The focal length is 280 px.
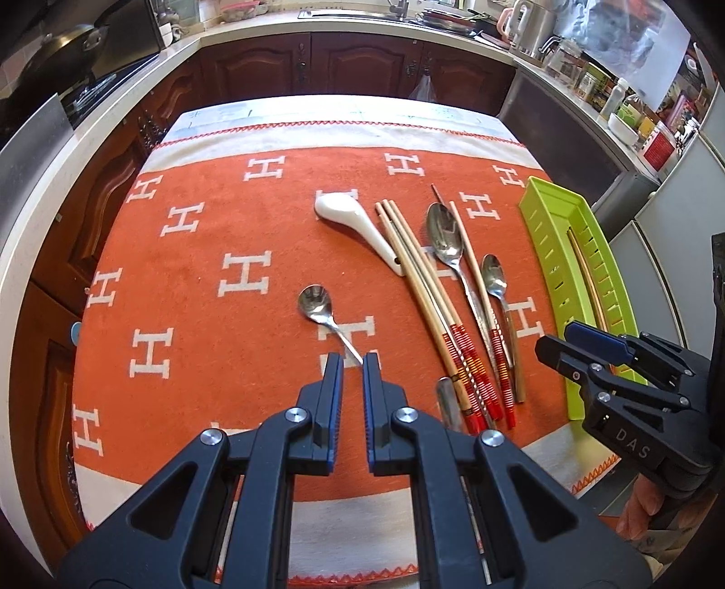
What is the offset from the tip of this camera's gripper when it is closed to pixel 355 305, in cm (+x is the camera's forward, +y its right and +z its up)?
(10.4, 0.0, 1.7)

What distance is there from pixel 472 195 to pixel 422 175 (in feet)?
0.227

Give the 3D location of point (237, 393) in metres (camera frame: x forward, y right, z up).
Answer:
(0.188, -0.090, -0.083)

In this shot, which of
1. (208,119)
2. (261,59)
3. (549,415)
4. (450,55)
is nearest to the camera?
(549,415)

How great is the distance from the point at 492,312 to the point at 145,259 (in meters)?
0.350

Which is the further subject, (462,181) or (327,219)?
(462,181)

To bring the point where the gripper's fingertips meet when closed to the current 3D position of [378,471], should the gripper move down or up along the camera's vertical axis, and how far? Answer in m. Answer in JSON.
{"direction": "down", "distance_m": 0.019}

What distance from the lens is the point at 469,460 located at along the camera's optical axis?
6.2 centimetres

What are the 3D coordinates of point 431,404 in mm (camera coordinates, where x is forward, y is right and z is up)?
(198, 59, -94)

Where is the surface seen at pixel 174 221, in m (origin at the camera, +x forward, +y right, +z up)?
(0.259, -0.202, 0.071)

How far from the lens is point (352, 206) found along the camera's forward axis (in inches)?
10.39

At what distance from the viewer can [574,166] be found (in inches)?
22.97

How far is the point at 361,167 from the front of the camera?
12.68 inches

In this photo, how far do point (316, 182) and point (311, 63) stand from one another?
708 millimetres

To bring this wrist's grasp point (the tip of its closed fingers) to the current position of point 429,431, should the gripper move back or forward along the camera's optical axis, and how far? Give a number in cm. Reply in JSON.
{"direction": "back", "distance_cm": 6.0}

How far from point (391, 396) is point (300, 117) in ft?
1.426

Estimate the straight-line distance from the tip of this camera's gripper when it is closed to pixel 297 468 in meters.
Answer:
0.068

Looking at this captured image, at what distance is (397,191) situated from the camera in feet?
1.009

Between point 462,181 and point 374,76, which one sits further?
point 374,76

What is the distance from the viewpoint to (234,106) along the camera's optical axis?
0.405 meters

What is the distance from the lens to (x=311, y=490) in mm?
159

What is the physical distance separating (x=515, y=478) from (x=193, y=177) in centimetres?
39.7

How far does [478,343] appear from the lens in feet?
0.744

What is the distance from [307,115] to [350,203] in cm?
23.6

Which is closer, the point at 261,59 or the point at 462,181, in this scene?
the point at 462,181

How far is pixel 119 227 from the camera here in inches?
9.80

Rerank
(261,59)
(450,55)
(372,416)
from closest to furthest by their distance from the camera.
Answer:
1. (372,416)
2. (261,59)
3. (450,55)
